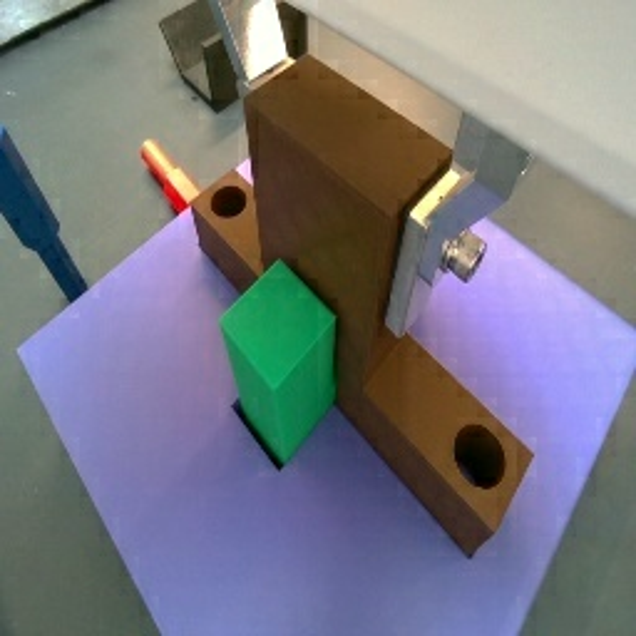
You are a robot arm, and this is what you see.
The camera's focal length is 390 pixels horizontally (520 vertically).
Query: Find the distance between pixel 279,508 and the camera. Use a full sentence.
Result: The distance between the lens and pixel 279,508 is 164 millimetres.
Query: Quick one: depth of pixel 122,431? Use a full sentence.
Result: Measured from the camera, pixel 122,431 is 179 millimetres away.
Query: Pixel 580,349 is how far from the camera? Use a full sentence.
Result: Relative to the camera, pixel 580,349 sits at a depth of 196 millimetres.
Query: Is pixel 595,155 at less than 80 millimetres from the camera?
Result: Yep
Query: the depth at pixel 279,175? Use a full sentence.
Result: Pixel 279,175 lies at roughly 137 millimetres from the camera.
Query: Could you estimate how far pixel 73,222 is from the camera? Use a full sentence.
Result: The camera sees pixel 73,222 at a depth of 311 millimetres.
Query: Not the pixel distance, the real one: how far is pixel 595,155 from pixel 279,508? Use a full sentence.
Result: The straight-line distance between pixel 595,155 and pixel 279,508 is 143 millimetres.
